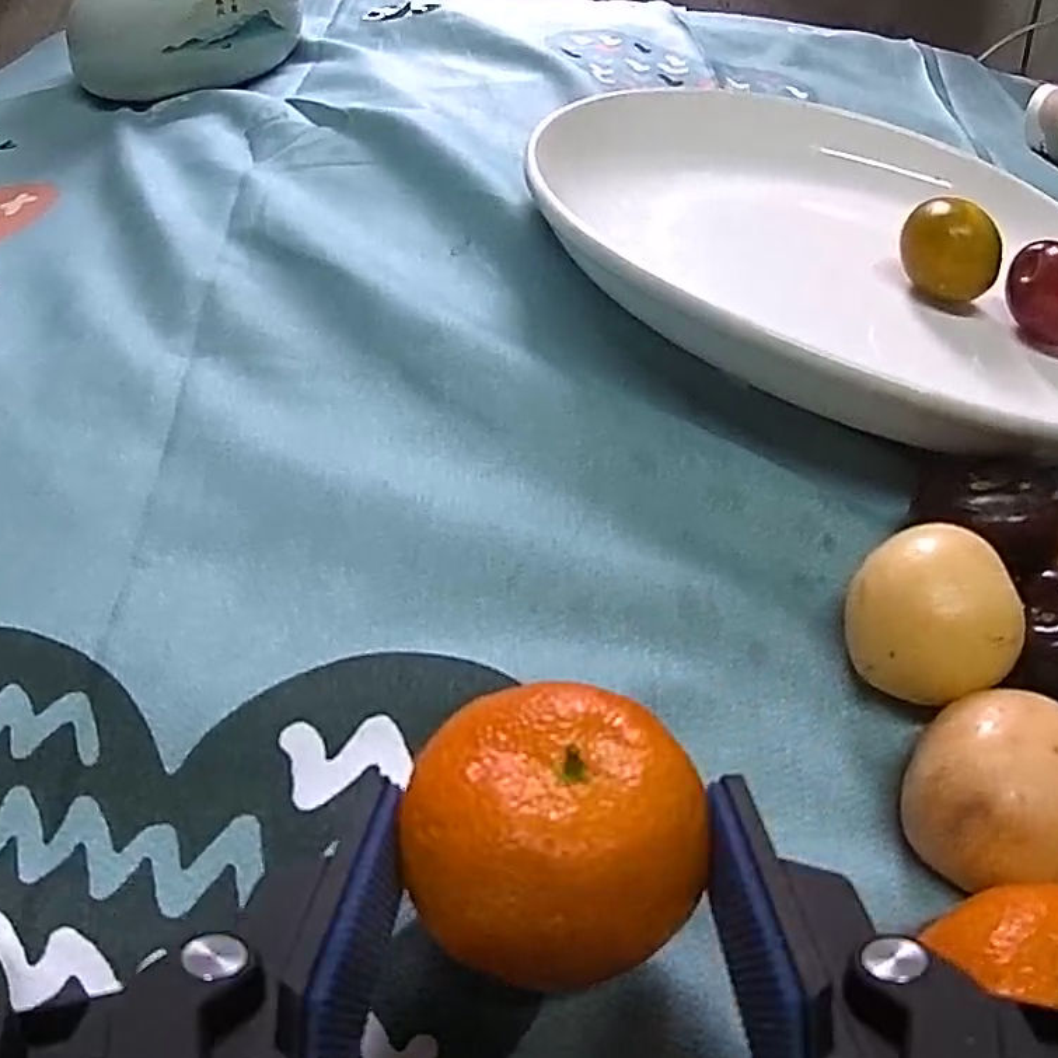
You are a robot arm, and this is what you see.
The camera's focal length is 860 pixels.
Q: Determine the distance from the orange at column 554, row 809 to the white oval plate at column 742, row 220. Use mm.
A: around 272 millimeters
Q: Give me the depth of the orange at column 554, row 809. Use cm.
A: around 10.5 centimeters
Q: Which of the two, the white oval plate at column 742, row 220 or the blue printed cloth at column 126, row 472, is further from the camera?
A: the white oval plate
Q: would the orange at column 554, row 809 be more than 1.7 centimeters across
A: yes
